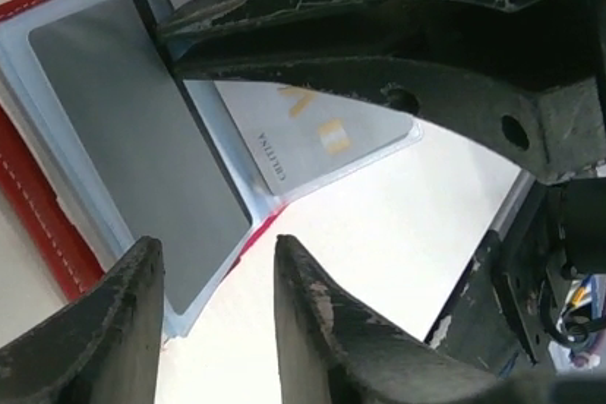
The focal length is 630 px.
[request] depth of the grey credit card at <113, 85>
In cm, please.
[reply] 17.6 centimetres
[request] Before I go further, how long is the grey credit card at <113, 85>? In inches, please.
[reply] 3.4 inches
